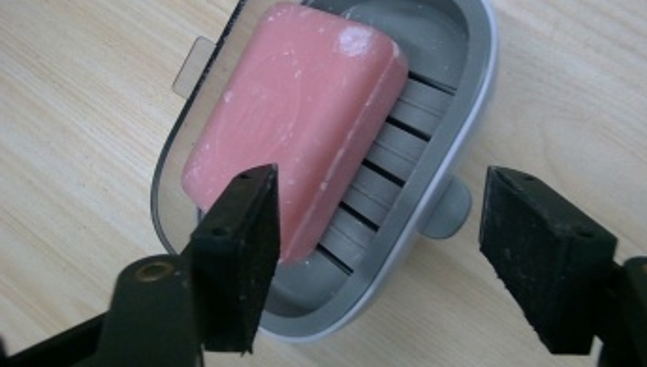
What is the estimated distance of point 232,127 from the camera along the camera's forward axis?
5.45 inches

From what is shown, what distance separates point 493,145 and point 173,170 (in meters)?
0.143

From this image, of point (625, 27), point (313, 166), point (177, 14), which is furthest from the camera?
point (177, 14)

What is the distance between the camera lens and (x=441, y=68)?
0.143 metres

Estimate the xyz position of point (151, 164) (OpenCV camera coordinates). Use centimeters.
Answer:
(-8.2, -0.9, 20.0)

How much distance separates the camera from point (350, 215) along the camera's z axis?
14.8 cm

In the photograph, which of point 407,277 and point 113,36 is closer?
point 407,277

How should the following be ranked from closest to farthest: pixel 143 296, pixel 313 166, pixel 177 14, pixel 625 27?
pixel 143 296, pixel 313 166, pixel 625 27, pixel 177 14

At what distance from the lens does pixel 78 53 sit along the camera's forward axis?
0.205m

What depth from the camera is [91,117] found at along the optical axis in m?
0.205

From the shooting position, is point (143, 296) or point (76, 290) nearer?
point (143, 296)

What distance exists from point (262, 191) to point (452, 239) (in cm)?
11.2

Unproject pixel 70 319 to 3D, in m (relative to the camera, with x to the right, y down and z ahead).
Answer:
(-0.126, 0.067, 0.212)

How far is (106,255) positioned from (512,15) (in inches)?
8.54

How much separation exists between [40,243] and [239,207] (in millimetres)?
186

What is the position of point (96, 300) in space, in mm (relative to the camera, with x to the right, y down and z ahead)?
(-111, 57, 208)

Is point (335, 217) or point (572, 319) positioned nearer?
point (572, 319)

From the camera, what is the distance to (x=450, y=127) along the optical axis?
0.403 ft

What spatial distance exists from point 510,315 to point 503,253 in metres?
0.097

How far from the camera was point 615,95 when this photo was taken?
0.158m

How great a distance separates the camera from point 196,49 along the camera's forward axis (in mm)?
193

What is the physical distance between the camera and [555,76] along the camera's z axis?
162mm

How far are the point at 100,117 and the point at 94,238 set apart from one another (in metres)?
0.059
